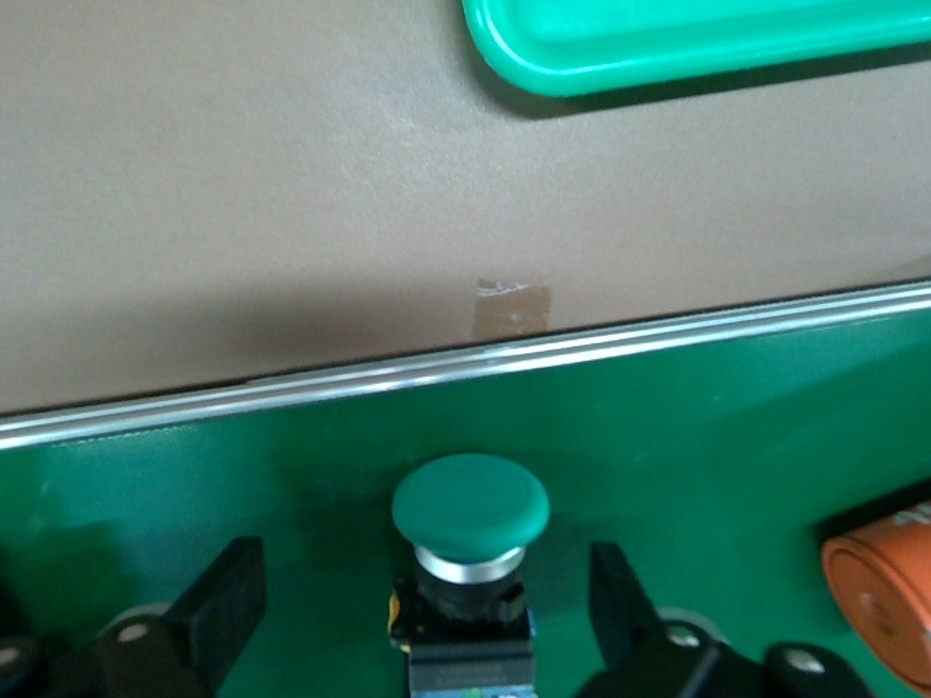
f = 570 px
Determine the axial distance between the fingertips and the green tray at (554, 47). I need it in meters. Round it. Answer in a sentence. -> Along the tool axis, the green tray at (554, 47) sits beyond the tool tip by 0.05 m.
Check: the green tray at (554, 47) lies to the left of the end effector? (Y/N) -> N.
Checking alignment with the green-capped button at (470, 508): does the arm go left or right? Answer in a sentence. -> Relative to my fingers, the green-capped button at (470, 508) is on my right.
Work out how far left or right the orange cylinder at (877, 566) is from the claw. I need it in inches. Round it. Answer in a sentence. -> Laterally, the orange cylinder at (877, 566) lies away from the gripper tips by 5 in to the right.
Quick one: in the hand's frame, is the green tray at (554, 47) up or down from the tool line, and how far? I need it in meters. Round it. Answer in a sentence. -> The up/down move of the end effector in its own frame that lines it up with the green tray at (554, 47) is 0.16 m up.
